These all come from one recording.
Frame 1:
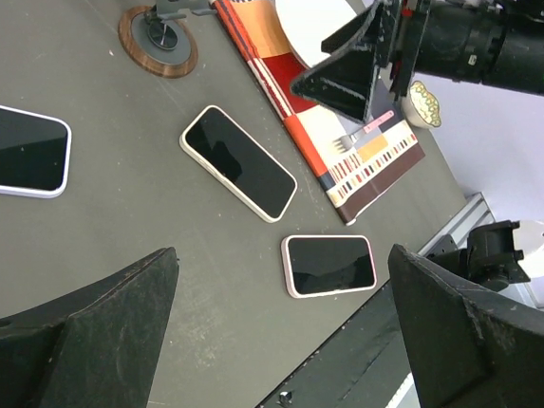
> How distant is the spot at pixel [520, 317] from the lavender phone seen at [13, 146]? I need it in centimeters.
36 cm.
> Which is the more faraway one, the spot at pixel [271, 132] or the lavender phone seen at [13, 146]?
The spot at pixel [271, 132].
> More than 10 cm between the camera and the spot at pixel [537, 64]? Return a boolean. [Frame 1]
True
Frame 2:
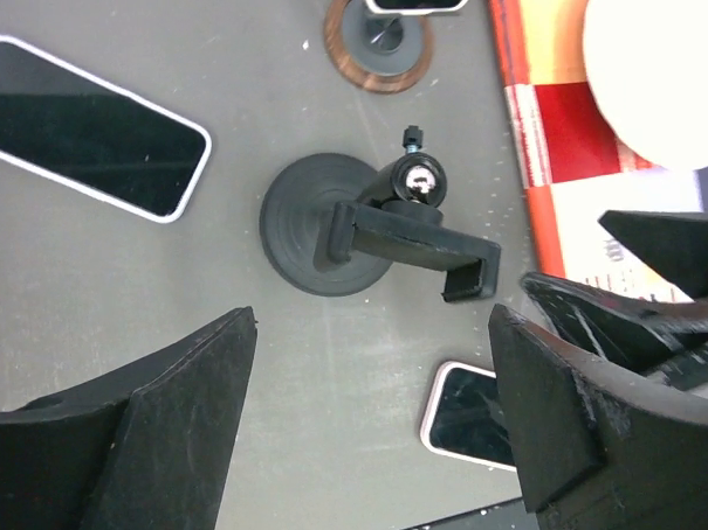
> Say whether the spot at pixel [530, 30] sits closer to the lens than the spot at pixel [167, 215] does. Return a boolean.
False
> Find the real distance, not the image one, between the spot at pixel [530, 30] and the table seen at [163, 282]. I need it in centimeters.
38 cm.
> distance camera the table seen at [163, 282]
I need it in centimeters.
33 cm.
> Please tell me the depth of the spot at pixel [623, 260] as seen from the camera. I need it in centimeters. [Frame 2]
43 cm.
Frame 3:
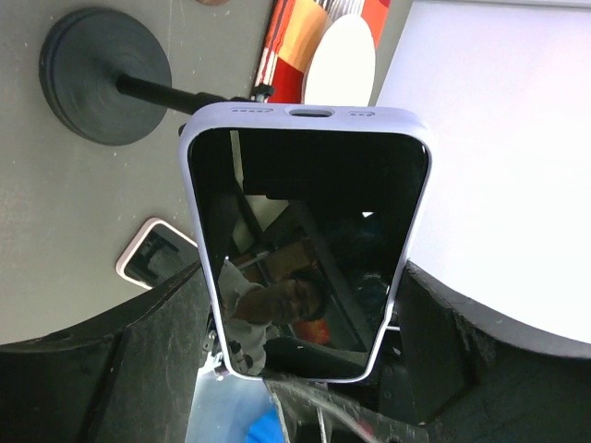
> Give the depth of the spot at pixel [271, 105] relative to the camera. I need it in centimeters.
10 cm.
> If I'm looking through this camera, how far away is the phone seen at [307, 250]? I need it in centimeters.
12 cm.
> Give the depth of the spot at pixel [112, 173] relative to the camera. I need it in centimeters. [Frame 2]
32 cm.
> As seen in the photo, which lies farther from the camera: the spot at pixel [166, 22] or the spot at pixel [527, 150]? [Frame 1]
The spot at pixel [527, 150].
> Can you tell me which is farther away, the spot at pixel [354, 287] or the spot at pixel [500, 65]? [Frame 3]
The spot at pixel [500, 65].
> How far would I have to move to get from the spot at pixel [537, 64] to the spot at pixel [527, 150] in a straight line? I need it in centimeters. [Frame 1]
56 cm.
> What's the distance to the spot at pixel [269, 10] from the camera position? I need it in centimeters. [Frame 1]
57 cm.
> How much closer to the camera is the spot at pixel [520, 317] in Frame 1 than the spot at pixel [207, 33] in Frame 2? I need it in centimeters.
27 cm.
